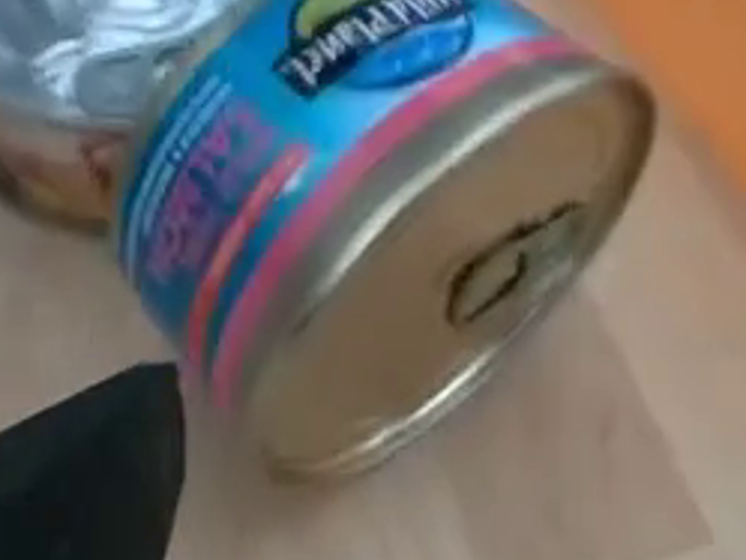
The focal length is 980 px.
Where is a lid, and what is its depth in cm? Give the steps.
Location: (444, 262)
Edge pixels: (266, 450), (616, 72)
Span in pixels = √((616 - 266)² + (450 - 72)²) = 515 px
Physical span ≈ 7.6 cm
Distance = focal length × physical span / span in pixels = 980 × 7.6 / 515 = 14.5 cm
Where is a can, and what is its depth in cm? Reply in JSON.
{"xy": [390, 148], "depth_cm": 12.2}
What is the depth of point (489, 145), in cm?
12.4
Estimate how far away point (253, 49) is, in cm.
13.5
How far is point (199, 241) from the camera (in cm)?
13.3
